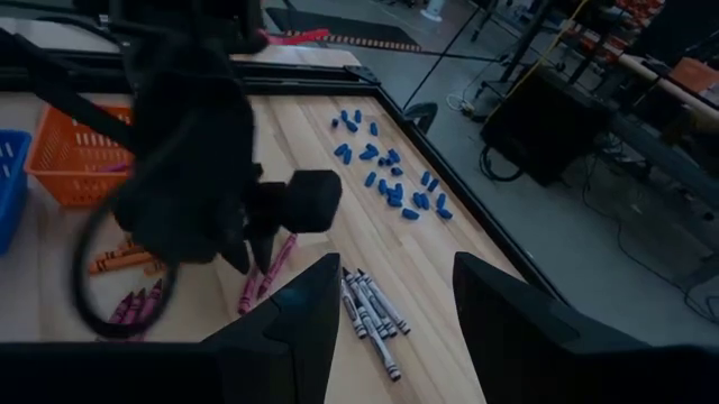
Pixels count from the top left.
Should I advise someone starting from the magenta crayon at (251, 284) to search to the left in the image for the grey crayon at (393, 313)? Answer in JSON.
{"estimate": "no"}
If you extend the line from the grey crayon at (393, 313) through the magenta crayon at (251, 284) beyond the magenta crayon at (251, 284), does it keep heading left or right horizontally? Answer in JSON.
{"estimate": "left"}
